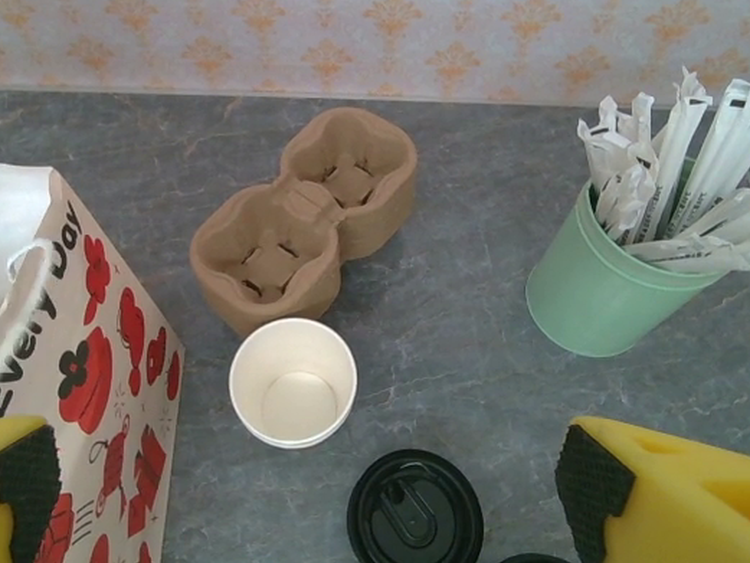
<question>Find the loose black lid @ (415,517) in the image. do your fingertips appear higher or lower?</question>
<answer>The fingertips are higher in the image.</answer>
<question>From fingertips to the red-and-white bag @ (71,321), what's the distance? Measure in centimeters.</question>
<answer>Close to 23.6cm.</answer>
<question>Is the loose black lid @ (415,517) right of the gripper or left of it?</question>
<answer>Right, that's it.</answer>
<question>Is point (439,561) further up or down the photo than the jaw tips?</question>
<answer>Point (439,561) is further down in the photo.</answer>
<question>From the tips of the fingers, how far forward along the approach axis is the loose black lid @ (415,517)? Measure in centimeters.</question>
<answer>19.9cm ahead.</answer>
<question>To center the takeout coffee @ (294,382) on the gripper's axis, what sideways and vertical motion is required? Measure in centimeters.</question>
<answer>The in-plane displacement from the gripper axis to the takeout coffee @ (294,382) amounts to 0.9cm left and 24.2cm down.</answer>
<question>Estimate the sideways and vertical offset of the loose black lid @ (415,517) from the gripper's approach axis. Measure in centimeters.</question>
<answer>The sideways and vertical offset from the gripper's axis to the loose black lid @ (415,517) is 7.8cm right and 28.5cm down.</answer>
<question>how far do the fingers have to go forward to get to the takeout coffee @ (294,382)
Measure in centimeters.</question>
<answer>The takeout coffee @ (294,382) is 29.2cm ahead.</answer>
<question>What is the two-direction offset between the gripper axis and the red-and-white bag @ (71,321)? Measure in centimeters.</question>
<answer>It's 12.3cm left and 10.0cm down in the gripper's frame.</answer>
